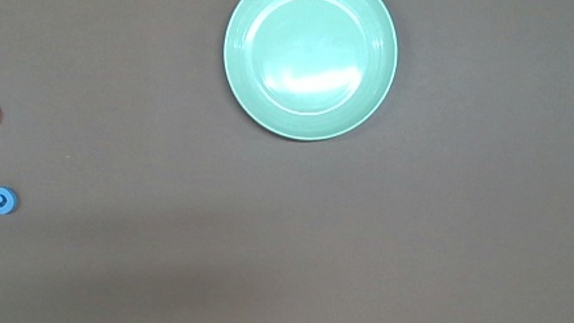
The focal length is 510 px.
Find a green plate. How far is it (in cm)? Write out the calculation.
Position in the image: (308, 46)
Opposite edges: (232, 90), (387, 13)
Size in pixels = sqrt((387 - 232)^2 + (90 - 13)^2) = 173 px
Physical size: about 19.7 cm
Depth = focal length * physical size / size in pixels = 510 * 19.7 / 173 = 58.1 cm
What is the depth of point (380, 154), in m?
0.615
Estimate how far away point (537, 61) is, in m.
0.603
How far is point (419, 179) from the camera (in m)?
0.617
